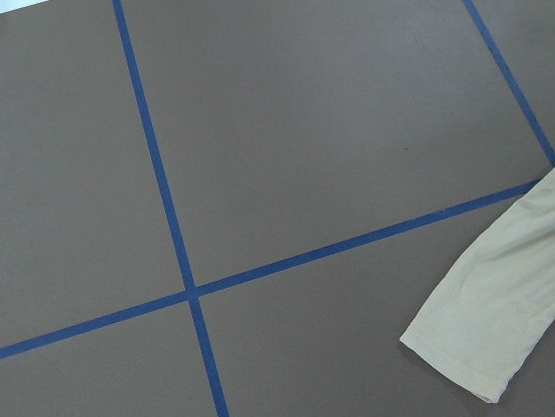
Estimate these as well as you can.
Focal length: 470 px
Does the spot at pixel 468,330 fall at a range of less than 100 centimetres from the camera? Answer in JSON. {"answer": true}
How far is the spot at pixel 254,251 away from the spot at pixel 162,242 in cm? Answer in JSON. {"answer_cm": 9}
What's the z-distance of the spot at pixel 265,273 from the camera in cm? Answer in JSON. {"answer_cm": 46}
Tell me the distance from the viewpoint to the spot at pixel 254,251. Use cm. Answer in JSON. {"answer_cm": 47}
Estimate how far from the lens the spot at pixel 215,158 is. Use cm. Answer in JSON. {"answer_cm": 50}
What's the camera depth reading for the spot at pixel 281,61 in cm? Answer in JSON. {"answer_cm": 54}
